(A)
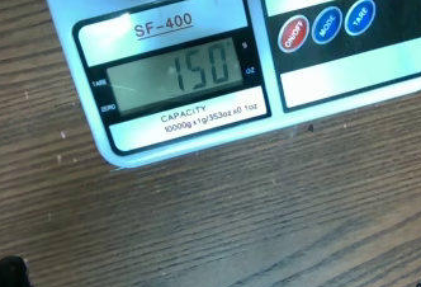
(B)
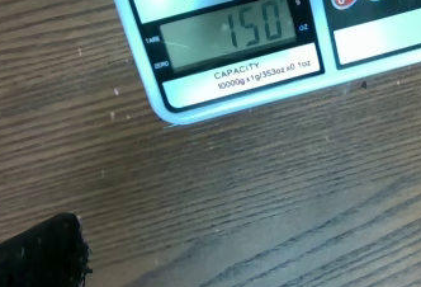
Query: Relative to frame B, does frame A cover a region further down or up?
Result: up
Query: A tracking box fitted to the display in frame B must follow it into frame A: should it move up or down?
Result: down
